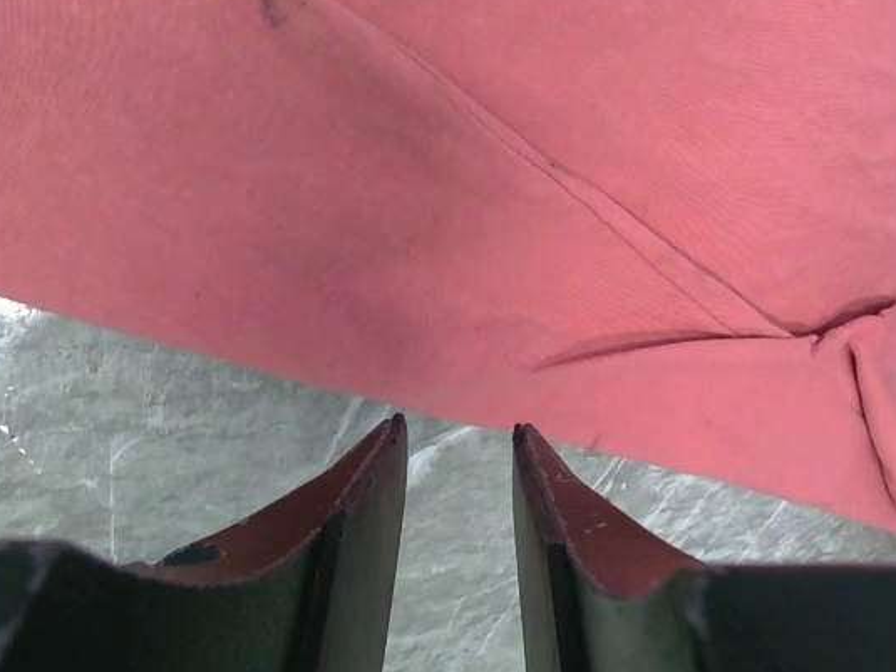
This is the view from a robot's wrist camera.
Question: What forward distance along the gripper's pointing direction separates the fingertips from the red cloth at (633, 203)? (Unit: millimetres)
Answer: 140 millimetres.

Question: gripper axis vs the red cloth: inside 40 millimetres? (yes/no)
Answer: No.

